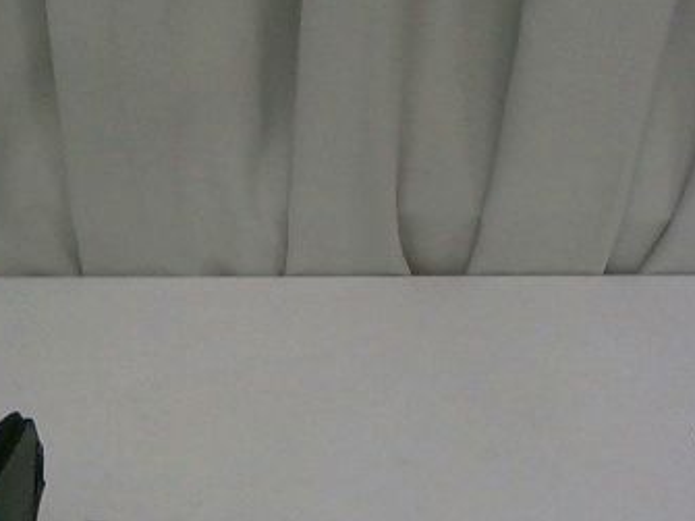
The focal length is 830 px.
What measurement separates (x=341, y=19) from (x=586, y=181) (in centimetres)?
19.9

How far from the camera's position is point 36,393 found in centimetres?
48.9

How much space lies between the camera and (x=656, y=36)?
0.482 metres

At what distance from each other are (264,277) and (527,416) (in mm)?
213

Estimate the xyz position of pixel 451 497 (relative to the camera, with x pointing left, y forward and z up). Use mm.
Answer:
(-53, 440, -123)

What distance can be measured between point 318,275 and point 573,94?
0.711 ft

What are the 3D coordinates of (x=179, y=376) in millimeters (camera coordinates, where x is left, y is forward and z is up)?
(105, 509, -72)

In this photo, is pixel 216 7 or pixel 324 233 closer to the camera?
pixel 216 7

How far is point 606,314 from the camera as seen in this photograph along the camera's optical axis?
588 millimetres

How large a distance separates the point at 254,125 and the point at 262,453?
201 mm

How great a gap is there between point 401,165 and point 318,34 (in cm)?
11.7

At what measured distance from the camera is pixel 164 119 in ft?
1.662

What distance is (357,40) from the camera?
47.2 centimetres

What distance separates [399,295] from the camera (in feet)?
1.956

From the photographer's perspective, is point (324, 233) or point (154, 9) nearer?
point (154, 9)

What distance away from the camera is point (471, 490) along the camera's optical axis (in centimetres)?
44.5

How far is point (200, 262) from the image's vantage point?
59.0 cm

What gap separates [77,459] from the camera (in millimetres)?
446

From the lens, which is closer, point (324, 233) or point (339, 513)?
point (339, 513)

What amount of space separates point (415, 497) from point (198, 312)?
20.8 cm

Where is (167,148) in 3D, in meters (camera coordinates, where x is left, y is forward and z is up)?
(0.116, 0.521, 0.072)
